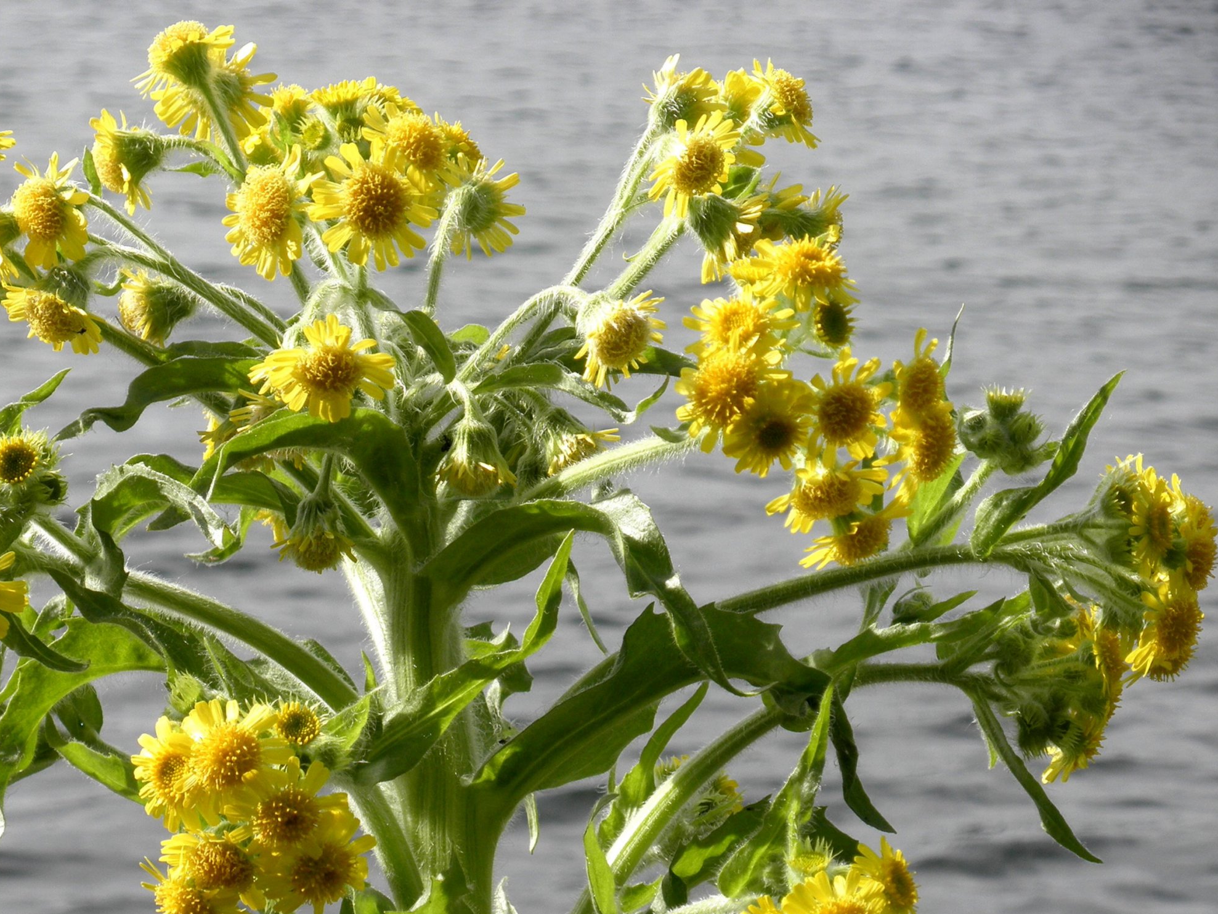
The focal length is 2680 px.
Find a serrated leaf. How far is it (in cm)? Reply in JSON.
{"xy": [167, 389], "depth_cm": 47.5}
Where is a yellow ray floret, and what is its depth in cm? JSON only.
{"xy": [325, 371], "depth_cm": 45.1}
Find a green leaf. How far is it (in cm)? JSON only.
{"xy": [42, 700], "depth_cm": 48.7}
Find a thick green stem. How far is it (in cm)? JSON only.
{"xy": [625, 865], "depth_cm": 53.0}
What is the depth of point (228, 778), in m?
0.460
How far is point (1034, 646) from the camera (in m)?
0.490
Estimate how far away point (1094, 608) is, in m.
0.501
